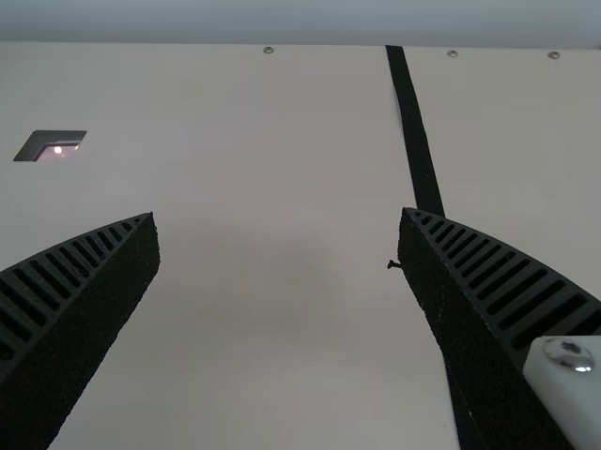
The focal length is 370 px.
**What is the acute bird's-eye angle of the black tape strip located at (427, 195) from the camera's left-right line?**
88 degrees

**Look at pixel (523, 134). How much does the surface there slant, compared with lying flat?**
0 degrees

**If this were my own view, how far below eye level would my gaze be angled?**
53 degrees

